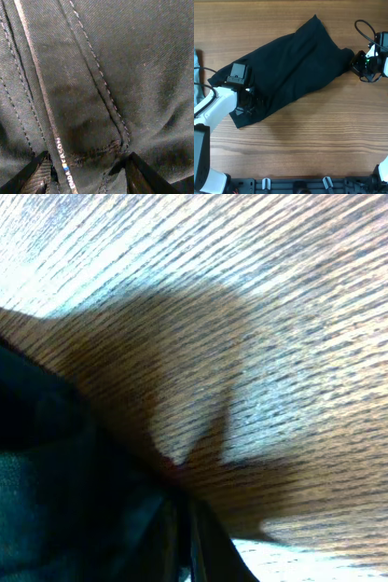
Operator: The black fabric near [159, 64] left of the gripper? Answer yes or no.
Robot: No.
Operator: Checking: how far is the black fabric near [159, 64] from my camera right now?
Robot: 8.8 centimetres.
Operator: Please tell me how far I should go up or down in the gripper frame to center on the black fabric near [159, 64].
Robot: Up 4.8 centimetres.
